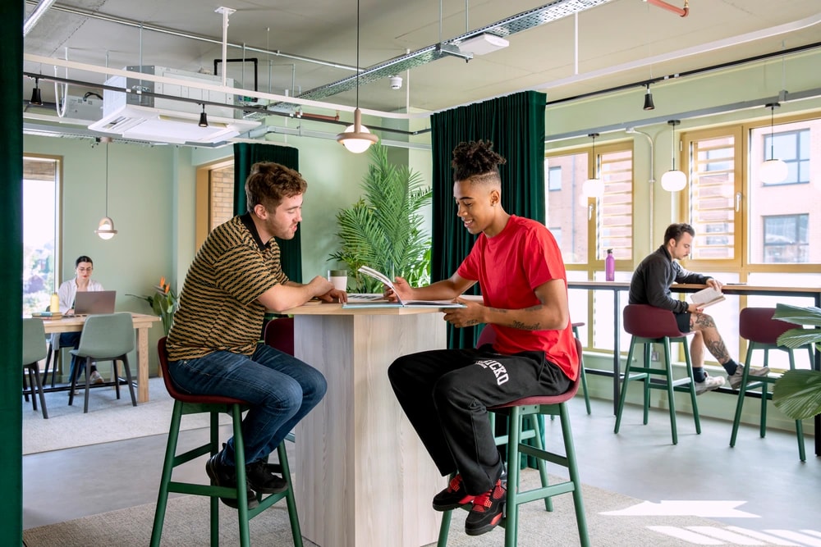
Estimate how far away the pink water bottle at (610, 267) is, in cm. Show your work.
Edge pixels: (610, 248), (610, 281)
Physical size ≈ 30.3 cm
Apparent size = 281 − 248 = 33 px
Focal length ≈ 680 px
Depth = focal length × physical size / apparent size = 680 × 30.3 / 33 = 624.4 cm
